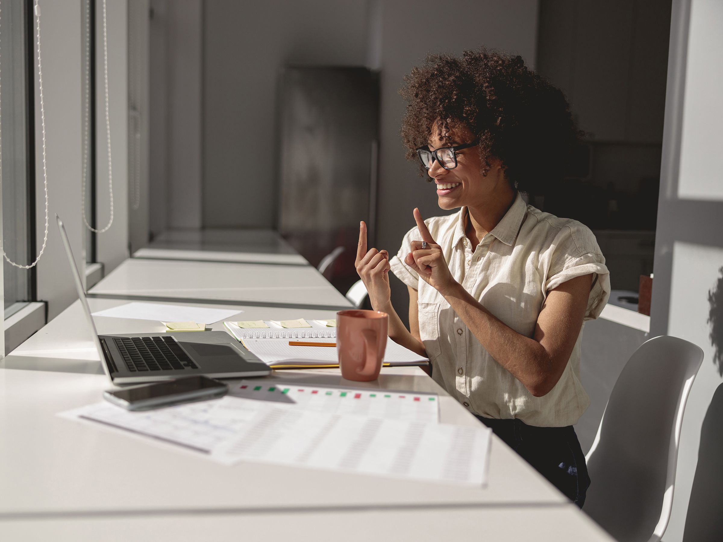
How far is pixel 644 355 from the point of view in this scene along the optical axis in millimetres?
1331

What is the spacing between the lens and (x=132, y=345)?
1183 millimetres

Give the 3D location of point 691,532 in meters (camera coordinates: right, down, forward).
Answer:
(0.81, 0.64, 1.58)

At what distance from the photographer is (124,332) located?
1.41 m

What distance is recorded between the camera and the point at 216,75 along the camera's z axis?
213 inches

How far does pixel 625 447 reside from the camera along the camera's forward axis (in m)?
1.32

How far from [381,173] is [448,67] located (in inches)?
124

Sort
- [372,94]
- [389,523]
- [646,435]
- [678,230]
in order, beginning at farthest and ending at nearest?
[372,94]
[678,230]
[646,435]
[389,523]

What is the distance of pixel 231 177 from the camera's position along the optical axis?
552cm

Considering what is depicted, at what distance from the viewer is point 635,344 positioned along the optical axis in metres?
2.23

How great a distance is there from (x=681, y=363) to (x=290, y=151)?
148 inches

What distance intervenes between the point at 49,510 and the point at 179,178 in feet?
16.5

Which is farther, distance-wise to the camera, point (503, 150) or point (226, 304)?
point (226, 304)

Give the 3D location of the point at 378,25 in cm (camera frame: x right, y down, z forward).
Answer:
(12, -173, 455)

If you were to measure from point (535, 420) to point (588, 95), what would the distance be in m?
2.76

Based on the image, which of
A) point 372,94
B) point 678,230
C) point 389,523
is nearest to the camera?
point 389,523

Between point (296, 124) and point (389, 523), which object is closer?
point (389, 523)

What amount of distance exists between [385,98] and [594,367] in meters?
2.73

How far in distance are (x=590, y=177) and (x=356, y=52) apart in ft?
9.45

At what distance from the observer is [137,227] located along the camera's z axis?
14.1ft

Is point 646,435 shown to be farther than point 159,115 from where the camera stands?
No

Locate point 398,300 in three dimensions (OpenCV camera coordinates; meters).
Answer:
(0.26, 0.21, 4.62)

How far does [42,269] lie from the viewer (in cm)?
203
